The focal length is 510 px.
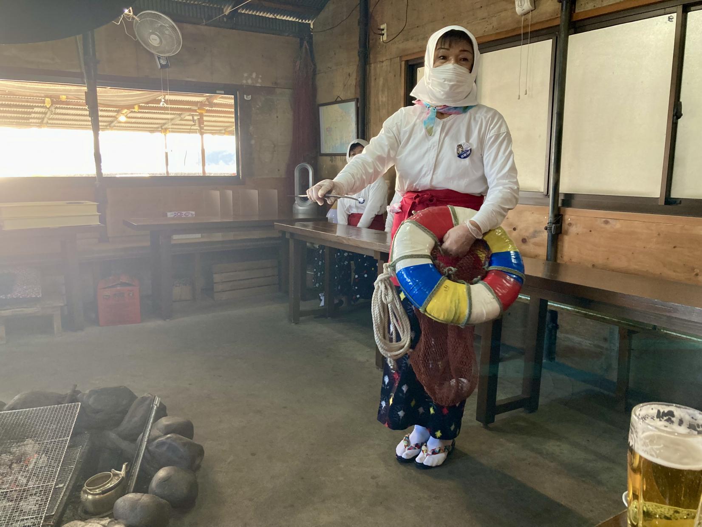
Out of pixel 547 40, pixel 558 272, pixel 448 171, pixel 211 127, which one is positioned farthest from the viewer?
pixel 211 127

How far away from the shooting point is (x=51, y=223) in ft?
13.8

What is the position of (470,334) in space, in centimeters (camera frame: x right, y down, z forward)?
(49, 29, 208)

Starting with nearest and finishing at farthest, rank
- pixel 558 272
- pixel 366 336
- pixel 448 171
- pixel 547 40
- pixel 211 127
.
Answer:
pixel 448 171, pixel 558 272, pixel 547 40, pixel 366 336, pixel 211 127

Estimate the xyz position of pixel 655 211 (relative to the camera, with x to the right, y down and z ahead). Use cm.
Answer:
(181, -31, 303)

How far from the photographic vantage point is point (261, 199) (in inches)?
238

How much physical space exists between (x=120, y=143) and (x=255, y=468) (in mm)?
4397

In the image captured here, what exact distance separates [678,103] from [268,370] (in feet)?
9.72

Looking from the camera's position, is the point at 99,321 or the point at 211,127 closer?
the point at 99,321

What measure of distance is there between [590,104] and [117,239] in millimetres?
4507

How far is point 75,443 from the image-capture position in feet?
7.02

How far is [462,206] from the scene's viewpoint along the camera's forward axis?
6.65 feet

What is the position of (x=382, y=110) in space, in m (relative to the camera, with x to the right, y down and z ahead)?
(0.31, -1.52, 5.07)

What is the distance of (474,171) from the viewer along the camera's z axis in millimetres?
1997

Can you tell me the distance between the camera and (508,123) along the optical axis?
384 cm

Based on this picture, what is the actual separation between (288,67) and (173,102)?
141 centimetres

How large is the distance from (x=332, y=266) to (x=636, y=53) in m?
2.80

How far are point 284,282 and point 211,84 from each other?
93.4 inches

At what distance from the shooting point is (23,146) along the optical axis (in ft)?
16.3

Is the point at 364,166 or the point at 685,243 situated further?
the point at 685,243

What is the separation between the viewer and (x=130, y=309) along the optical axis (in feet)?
14.9

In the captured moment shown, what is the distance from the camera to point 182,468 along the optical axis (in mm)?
2080
